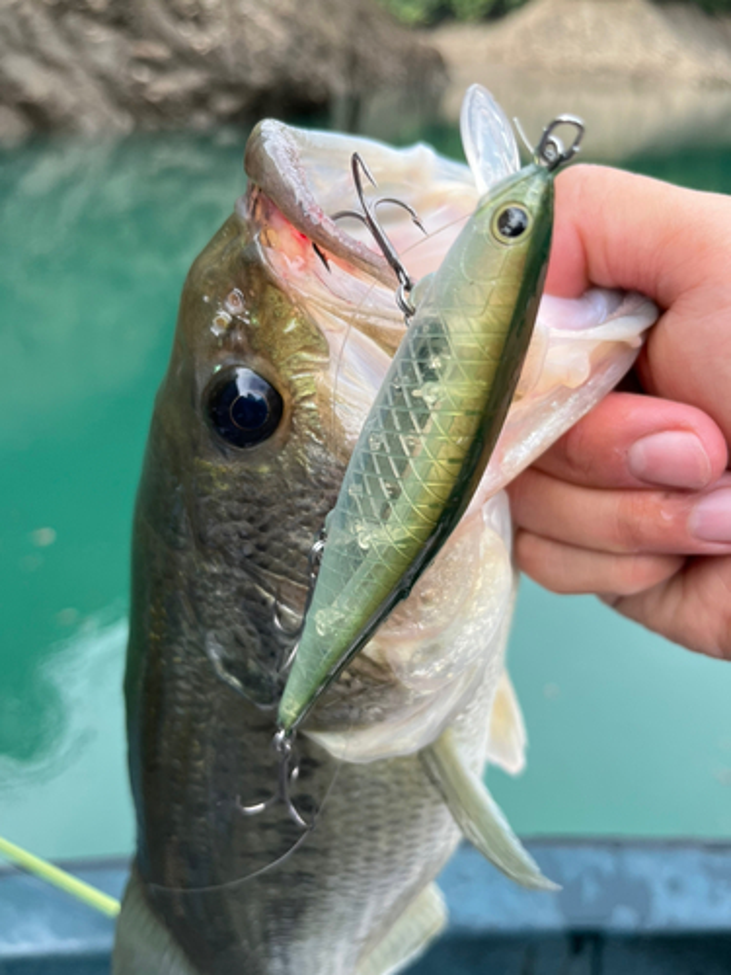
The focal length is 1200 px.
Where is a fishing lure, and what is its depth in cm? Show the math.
Location: (431, 422)
Edge pixels: (285, 749), (560, 117)
Size in the image = sqrt((560 - 285)^2 + (749 - 117)^2) = 689 px
True size: about 10.2 cm
Distance = focal length * true size / size in the image = 1200 * 10.2 / 689 = 17.8 cm
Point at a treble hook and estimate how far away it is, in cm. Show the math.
Location: (381, 231)
Edge pixels: (353, 153), (414, 312)
Size in the image = sqrt((414 - 353)^2 + (312 - 153)^2) = 170 px
True size: about 2.8 cm
Distance = focal length * true size / size in the image = 1200 * 2.8 / 170 = 19.8 cm
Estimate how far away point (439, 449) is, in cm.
17.7
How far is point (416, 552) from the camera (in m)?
0.185
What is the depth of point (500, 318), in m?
0.169
